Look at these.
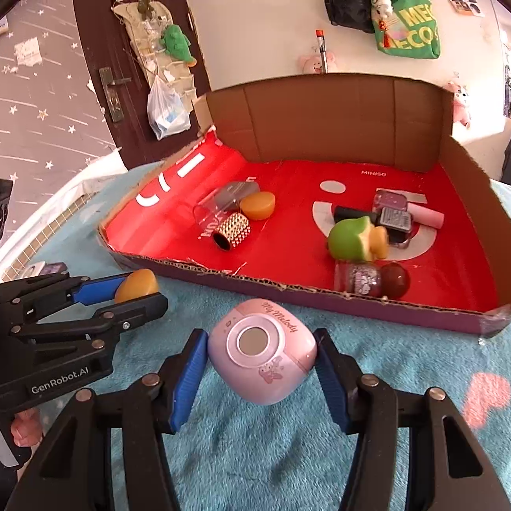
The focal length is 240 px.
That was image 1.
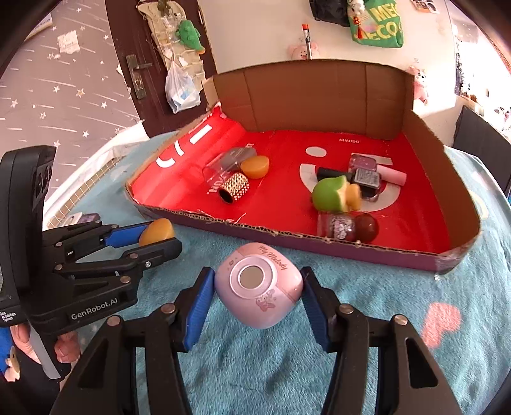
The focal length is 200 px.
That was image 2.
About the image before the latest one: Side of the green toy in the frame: right.
